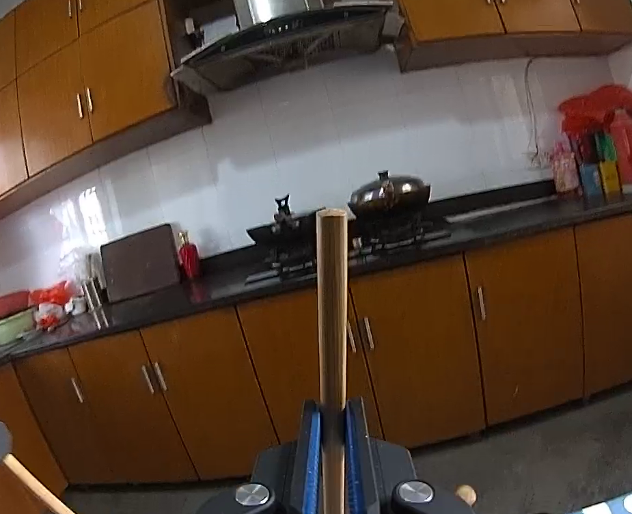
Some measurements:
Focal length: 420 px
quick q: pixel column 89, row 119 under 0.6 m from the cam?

No

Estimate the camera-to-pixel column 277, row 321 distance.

~1.37 m

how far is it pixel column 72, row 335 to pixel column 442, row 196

~1.70 m

